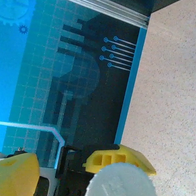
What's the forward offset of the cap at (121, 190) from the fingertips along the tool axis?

0.9cm

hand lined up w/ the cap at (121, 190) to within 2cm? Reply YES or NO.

NO

